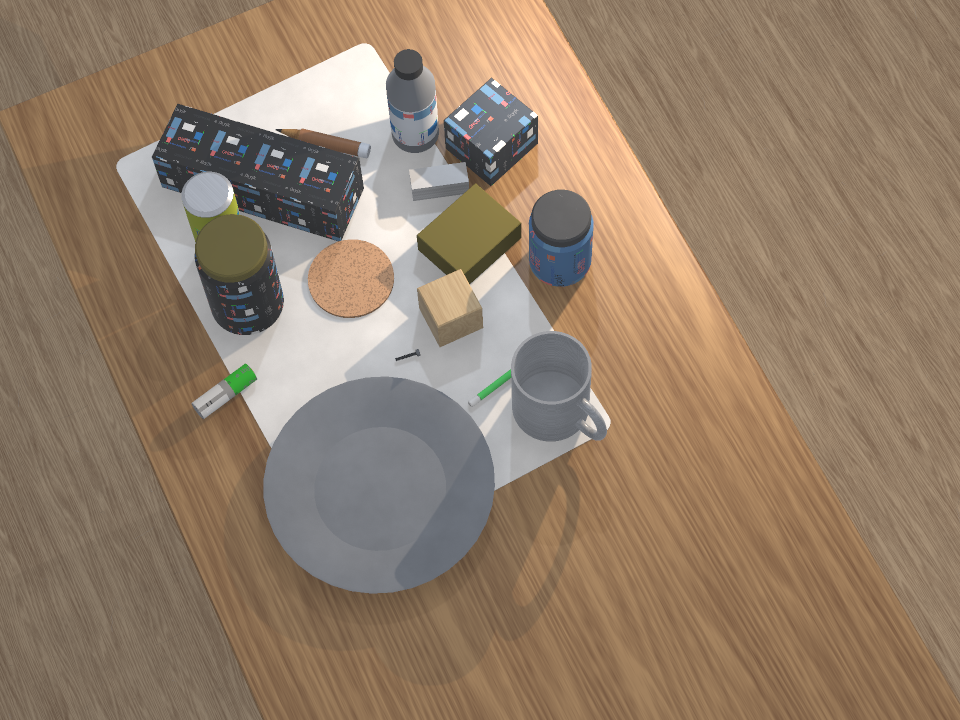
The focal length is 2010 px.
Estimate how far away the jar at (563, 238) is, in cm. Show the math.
Actual span ≈ 6.5 cm
Edges: (529, 238), (592, 238)
Span in the image = 592 - 529 = 63 px
Depth = focal length × actual span / span in the image = 2010 × 6.5 / 63 = 207.4 cm
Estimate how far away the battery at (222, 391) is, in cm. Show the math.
Actual span ≈ 7.2 cm
Edges: (196, 411), (252, 370)
Span in the image = √((252 - 196)² + (411 - 370)²) = 69 px
Depth = focal length × actual span / span in the image = 2010 × 7.2 / 69 = 209.7 cm
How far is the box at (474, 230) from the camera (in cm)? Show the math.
Actual span ≈ 9.5 cm
Edges: (436, 265), (502, 206)
Span in the image = √((502 - 436)² + (265 - 206)²) = 89 px
Depth = focal length × actual span / span in the image = 2010 × 9.5 / 89 = 214.6 cm
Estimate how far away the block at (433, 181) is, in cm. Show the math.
Actual span ≈ 6.0 cm
Edges: (411, 185), (467, 177)
Span in the image = √((467 - 411)² + (185 - 177)²) = 57 px
Depth = focal length × actual span / span in the image = 2010 × 6.0 / 57 = 211.6 cm
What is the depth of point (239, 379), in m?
2.075
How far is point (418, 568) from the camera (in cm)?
199.2
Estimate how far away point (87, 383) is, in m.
3.006
